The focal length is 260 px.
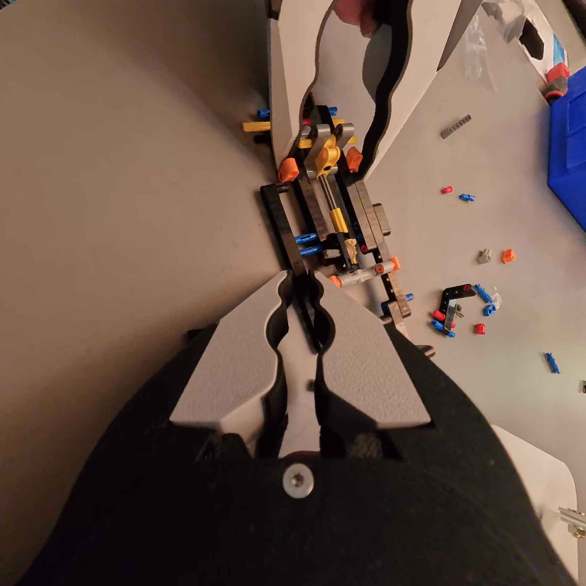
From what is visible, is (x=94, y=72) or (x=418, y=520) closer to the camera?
(x=418, y=520)

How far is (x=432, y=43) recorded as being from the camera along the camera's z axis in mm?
129

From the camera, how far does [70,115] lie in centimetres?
12.3

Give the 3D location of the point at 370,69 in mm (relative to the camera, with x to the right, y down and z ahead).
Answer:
(50, -142, 170)

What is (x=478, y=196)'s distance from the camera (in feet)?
0.886

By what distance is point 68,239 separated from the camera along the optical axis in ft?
0.375

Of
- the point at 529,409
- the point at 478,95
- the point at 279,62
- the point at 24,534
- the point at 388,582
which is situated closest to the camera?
the point at 388,582

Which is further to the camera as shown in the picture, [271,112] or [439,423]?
[271,112]

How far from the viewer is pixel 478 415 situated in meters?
0.063

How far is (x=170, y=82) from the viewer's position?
5.80 inches

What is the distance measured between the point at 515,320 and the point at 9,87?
388mm

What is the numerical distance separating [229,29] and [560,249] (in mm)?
444

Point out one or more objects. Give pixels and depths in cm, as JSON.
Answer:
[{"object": "thin black beam", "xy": [294, 256], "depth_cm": 15.4}, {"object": "blue bin", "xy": [581, 148], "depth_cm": 32.4}]

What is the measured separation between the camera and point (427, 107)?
25.9cm

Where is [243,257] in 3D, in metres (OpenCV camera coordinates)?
(-0.027, -0.019, 0.147)

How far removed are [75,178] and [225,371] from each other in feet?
0.372

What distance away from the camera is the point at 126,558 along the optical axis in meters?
0.040

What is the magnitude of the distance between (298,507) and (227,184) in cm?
14.9
